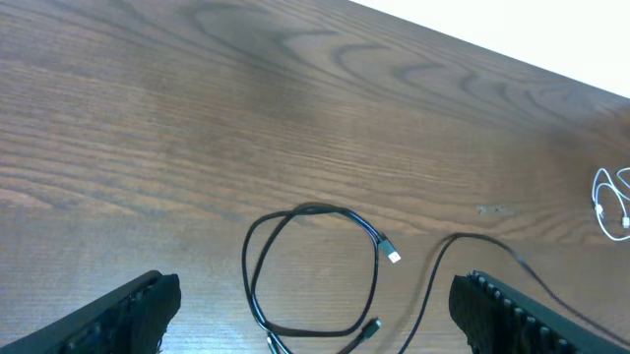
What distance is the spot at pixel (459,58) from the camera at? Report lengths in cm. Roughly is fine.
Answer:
56 centimetres.
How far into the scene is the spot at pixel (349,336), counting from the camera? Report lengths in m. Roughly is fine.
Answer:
0.39 metres.
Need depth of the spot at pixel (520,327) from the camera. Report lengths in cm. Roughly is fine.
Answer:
7 centimetres.
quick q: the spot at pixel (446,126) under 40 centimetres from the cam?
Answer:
Nope.
